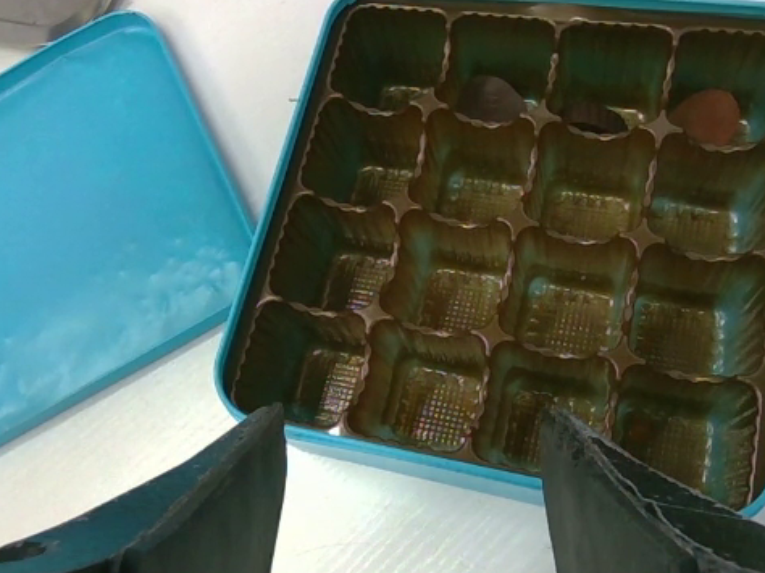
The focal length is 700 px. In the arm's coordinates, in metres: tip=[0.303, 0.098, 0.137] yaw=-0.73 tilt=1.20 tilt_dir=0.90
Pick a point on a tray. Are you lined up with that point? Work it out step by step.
Tray: pixel (518, 267)
Going straight down, the gripper lands at: (451, 466)
Gap right in the picture: about 0.025 m
Gap up in the picture: about 0.079 m
Picture right, in the arm's axes = (cos(yaw), sin(yaw)) = (cos(-0.73), sin(-0.73)) = (0.745, -0.667)
Picture up, in the arm's axes = (-sin(yaw), cos(yaw)) = (0.667, 0.745)
Move = gap right * picture right + gap up * picture up = 0.025 * (0.745, -0.667) + 0.079 * (0.667, 0.745) = (0.071, 0.042) m
Goal = tip + move = (0.303, 0.098) + (0.071, 0.042) = (0.374, 0.140) m
Length of the move = sqrt(0.071^2 + 0.042^2) = 0.082 m
Lined up (within 0.02 m)? 0.082 >= 0.02, so no
